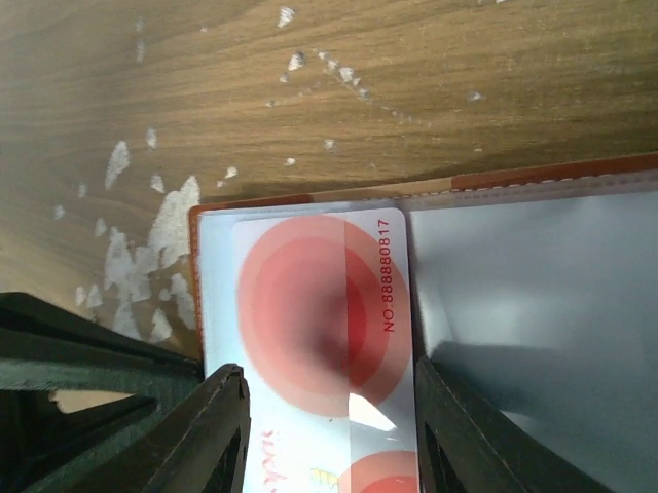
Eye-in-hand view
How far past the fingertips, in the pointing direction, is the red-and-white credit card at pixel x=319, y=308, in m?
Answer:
0.017 meters
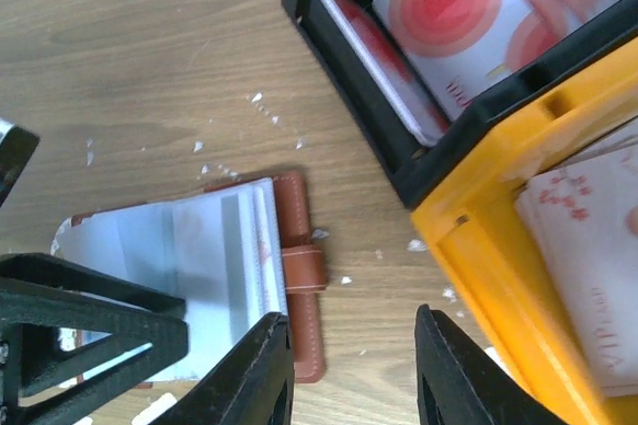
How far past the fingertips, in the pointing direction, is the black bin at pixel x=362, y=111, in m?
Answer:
0.105 meters
